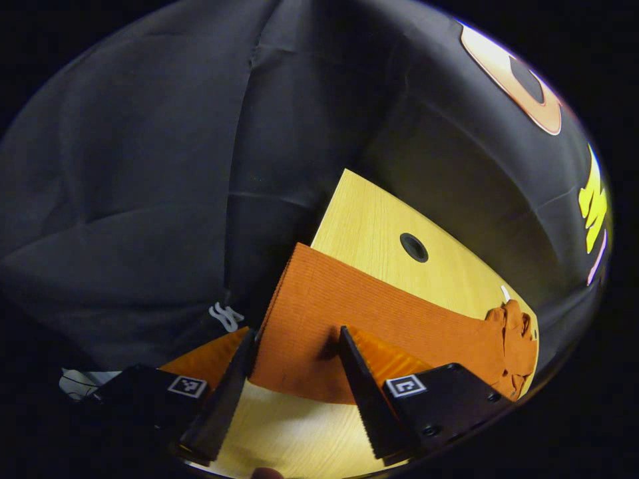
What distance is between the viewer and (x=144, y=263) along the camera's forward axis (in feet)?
0.991

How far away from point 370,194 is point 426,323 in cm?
23.2

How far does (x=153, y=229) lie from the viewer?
28.4cm

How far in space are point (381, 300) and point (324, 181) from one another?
0.967 feet

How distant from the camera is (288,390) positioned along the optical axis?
0.292 feet

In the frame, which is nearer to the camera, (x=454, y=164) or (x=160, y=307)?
(x=454, y=164)

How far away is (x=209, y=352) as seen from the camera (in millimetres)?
79

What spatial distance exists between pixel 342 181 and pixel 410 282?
7.62 inches

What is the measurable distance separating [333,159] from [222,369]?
373mm

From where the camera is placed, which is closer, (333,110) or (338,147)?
(333,110)

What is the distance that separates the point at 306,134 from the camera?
32.1cm

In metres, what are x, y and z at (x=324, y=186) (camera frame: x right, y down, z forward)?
(0.011, -0.116, 0.399)

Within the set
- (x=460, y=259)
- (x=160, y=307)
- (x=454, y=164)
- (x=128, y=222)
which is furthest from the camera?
(x=160, y=307)

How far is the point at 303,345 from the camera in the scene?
0.367 ft

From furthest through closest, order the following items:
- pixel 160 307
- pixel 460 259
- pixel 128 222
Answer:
pixel 160 307, pixel 460 259, pixel 128 222

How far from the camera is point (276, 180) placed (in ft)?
1.275

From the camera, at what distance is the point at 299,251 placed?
16.0cm

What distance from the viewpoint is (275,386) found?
0.088 meters

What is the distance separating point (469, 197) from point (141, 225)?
576 millimetres

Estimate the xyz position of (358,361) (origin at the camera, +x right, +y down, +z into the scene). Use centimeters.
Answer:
(2.0, 6.6, 8.5)

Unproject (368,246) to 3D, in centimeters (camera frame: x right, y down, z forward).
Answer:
(5.1, 0.8, 21.9)

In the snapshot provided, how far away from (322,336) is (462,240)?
0.407 m

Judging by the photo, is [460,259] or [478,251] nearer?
[460,259]
